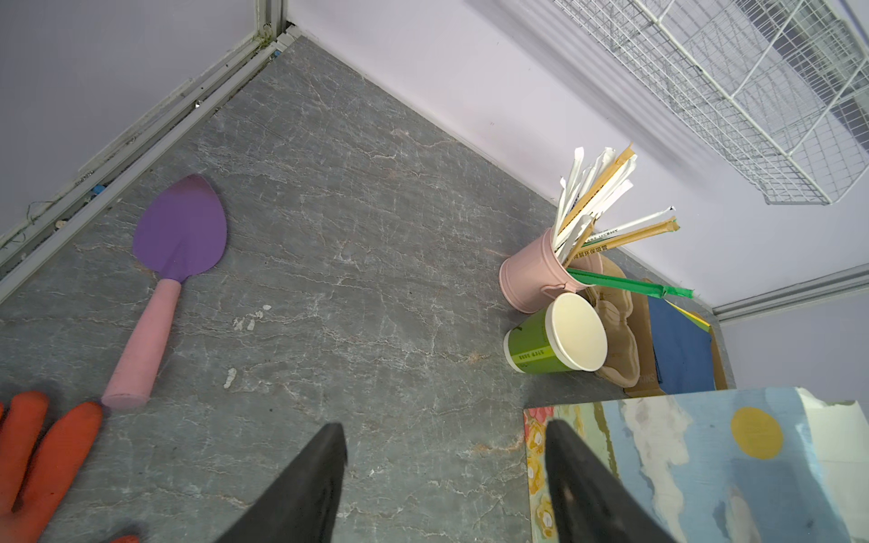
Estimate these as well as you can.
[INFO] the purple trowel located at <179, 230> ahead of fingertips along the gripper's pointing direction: 231 mm
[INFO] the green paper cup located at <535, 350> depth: 378 mm
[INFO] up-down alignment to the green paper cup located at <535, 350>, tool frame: 166 mm down
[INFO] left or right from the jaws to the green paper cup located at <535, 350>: Right
